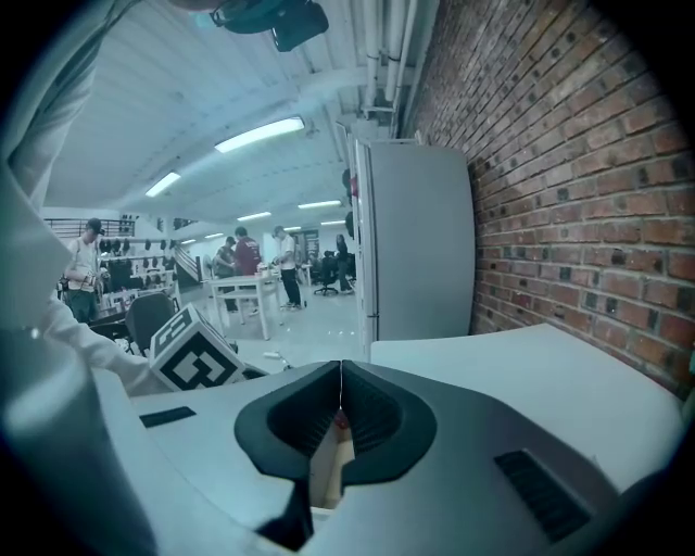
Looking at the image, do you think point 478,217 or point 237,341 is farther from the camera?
point 237,341

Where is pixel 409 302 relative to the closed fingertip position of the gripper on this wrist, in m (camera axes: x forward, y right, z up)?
(0.612, 0.294, -0.055)

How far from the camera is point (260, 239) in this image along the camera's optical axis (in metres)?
3.500

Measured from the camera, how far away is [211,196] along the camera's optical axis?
118.06 inches

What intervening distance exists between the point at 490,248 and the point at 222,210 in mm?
4754

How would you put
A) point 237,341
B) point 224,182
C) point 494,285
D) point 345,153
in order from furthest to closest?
1. point 224,182
2. point 345,153
3. point 237,341
4. point 494,285

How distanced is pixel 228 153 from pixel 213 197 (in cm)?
174.0

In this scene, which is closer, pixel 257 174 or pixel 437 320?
pixel 437 320

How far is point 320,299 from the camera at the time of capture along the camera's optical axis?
3357mm

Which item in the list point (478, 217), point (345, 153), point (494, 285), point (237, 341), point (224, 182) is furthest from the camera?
point (224, 182)

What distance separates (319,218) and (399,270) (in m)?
3.243

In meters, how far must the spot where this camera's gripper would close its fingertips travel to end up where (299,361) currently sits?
1.570

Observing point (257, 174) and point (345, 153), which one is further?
point (257, 174)

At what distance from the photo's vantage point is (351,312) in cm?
258.1

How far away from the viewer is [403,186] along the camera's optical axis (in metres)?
0.653

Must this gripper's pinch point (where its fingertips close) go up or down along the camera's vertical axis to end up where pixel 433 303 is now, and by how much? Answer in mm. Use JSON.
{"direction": "down", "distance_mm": 62}

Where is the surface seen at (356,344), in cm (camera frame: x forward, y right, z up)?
(166.9, 10.1, -70.1)

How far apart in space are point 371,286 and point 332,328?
4.908ft

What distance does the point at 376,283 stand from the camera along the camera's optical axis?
2.372 ft

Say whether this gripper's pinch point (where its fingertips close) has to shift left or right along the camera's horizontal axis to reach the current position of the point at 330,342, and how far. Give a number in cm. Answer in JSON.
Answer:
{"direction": "left", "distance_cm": 17.5}

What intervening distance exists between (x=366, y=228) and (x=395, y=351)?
1.686 feet

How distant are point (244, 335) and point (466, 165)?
104.19 inches

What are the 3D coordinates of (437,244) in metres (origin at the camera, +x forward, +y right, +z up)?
(0.674, 0.403, 0.152)

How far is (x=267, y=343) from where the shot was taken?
67.43 inches

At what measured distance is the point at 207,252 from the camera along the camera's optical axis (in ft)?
10.999

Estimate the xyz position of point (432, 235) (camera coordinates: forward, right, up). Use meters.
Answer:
(0.670, 0.381, 0.195)

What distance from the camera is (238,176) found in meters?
2.596
